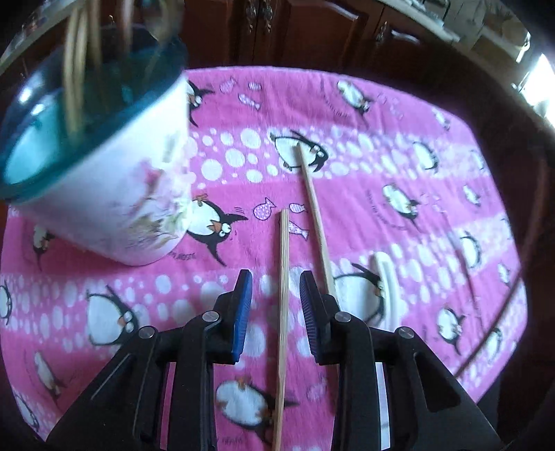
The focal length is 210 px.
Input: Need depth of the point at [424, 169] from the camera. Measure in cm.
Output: 22.4cm.
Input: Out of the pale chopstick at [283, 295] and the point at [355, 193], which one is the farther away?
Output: The point at [355, 193].
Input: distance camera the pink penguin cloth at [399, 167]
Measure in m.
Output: 0.216m.
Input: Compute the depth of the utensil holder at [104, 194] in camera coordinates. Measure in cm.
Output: 5.8cm.
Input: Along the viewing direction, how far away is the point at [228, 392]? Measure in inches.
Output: 4.1in.
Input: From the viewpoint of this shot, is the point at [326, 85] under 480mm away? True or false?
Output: True.
